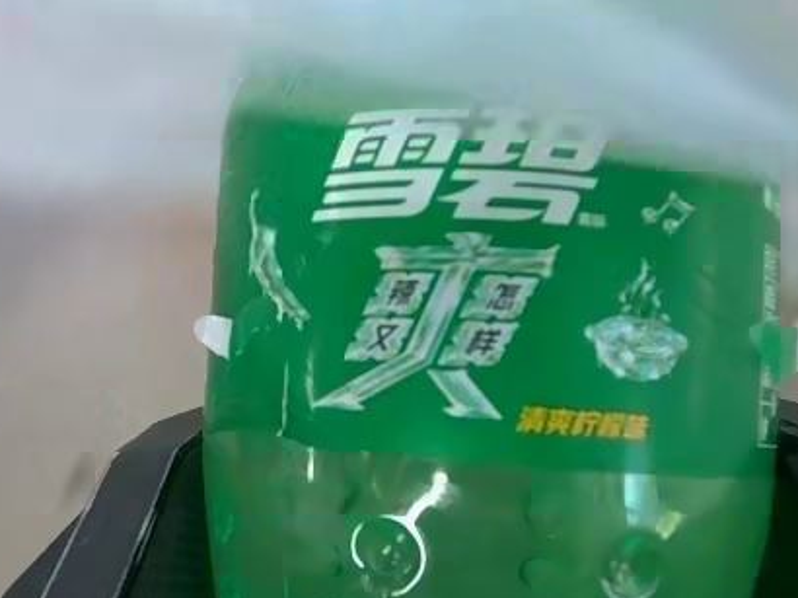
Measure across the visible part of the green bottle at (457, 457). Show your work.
Real span ~ 5.1 cm
Edge pixels: (207, 449), (771, 468)
Apparent span = sqrt((771 - 207)**2 + (468 - 449)**2) = 564 px
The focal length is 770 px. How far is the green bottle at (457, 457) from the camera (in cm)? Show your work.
Depth = focal length * real span / apparent span = 770 * 5.1 / 564 = 7.0 cm
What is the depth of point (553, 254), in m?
0.066
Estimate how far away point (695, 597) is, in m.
0.068
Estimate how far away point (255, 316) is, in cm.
6.8
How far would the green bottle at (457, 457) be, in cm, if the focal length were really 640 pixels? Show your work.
Depth = focal length * real span / apparent span = 640 * 5.1 / 564 = 5.8 cm
